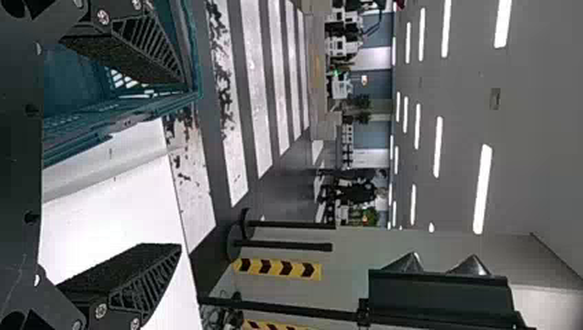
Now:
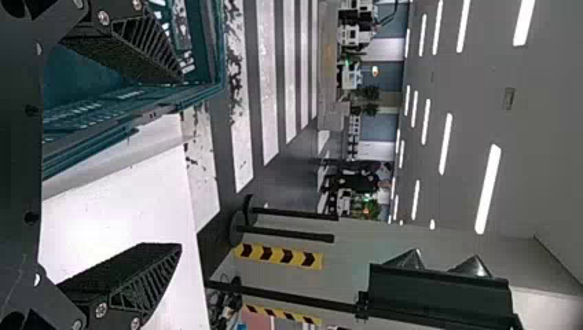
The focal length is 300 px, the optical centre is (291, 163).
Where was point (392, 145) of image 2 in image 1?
[386, 151]
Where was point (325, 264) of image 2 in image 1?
[324, 274]
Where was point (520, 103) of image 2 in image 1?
[506, 103]
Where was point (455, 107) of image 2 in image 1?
[446, 111]
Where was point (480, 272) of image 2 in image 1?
[479, 271]
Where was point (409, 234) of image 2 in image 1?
[407, 238]
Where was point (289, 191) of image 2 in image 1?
[286, 203]
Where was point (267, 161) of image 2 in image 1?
[261, 174]
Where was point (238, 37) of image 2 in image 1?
[226, 53]
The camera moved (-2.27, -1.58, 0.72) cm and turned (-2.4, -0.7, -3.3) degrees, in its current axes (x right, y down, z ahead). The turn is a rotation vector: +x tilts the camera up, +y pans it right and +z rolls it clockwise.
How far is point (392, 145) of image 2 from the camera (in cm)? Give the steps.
Same point in image 1: (386, 151)
Lens distortion: small
Without the rotation = (386, 151) rotated by (2.4, 0.7, 3.3) degrees = (391, 144)
Parallax in x = 391 - 392 = -1 px, too small to triangulate
Depth by eye ≈ 1347.3 cm
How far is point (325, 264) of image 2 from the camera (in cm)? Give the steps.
Same point in image 1: (324, 274)
Lens distortion: small
Without the rotation = (324, 274) rotated by (2.4, 0.7, 3.3) degrees = (321, 262)
Parallax in x = 321 - 325 = -4 px, too small to triangulate
Depth by eye ≈ 250.9 cm
